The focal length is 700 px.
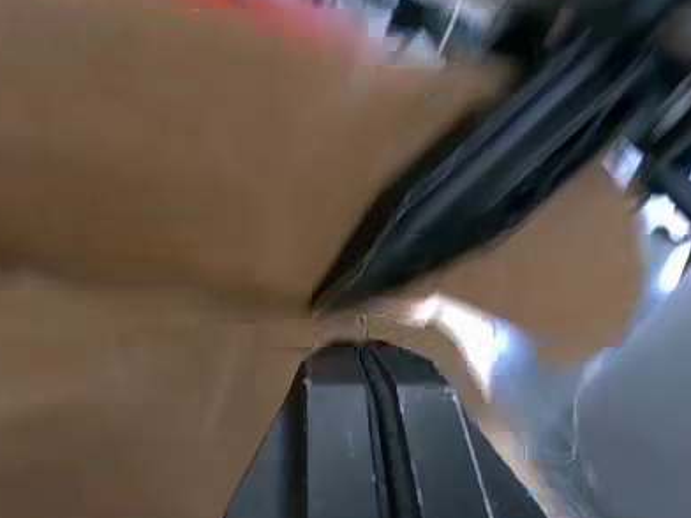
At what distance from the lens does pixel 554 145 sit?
13.4cm

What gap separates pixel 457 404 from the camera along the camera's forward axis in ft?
0.241

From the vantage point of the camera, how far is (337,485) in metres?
0.061

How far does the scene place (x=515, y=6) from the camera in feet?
0.446

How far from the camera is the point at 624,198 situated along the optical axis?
0.153 metres

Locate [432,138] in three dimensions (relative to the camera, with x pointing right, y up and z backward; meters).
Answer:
(0.016, 0.023, -0.136)

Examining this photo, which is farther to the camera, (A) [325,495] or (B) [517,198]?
(B) [517,198]

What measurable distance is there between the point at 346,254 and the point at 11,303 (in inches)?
2.51

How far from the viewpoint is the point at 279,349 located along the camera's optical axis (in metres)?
0.131

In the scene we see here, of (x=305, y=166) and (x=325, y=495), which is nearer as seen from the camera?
(x=325, y=495)

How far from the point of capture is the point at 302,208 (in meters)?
0.133

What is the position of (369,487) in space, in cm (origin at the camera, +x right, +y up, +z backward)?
(0.2, -2.1, -6.2)

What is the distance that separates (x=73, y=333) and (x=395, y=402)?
2.63 inches

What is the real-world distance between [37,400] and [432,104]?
87mm

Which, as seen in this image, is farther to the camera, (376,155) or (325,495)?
(376,155)

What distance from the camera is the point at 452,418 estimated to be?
0.071m

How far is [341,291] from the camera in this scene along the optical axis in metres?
0.142

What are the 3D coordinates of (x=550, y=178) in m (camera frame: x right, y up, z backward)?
(0.040, 0.015, -0.138)

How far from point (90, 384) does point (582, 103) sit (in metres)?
0.100

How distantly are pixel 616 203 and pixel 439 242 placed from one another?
0.138 feet

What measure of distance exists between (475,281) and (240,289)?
0.054m
